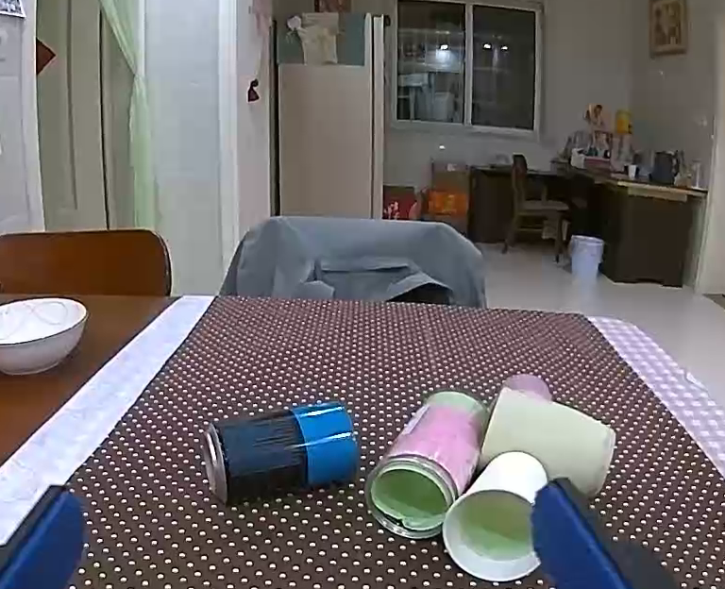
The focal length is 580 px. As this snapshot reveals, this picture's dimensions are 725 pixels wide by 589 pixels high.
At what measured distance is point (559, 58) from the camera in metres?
4.982

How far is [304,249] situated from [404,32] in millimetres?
4527

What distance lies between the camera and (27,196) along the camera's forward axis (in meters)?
1.494

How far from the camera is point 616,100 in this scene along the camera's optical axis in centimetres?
502.4

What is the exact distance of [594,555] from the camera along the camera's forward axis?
8.7 cm

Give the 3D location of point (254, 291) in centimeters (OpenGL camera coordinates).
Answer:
(-21.7, 0.7, -115.8)

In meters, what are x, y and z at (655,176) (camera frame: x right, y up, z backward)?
(2.266, 0.920, -4.008)

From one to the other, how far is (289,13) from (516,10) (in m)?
2.253

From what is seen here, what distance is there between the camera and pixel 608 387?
662 mm

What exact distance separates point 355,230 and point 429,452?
2.715 feet

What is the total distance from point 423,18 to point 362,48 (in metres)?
1.496

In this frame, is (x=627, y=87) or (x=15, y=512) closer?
(x=15, y=512)

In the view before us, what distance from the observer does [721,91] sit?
3420 mm

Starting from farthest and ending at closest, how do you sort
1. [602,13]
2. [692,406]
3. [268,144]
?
[602,13]
[268,144]
[692,406]

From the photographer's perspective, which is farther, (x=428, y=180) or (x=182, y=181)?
(x=428, y=180)

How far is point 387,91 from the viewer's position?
5.160 meters

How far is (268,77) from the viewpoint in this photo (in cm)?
364.8

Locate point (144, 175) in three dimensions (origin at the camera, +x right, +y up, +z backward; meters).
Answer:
(-0.942, 0.535, -2.382)

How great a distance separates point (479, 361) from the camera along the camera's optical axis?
73.2cm

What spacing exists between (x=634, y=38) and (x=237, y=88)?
162.49 inches

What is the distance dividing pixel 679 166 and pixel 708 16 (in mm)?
1239

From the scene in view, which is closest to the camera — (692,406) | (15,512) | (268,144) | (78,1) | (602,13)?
(15,512)

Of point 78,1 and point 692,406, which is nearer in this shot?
point 692,406
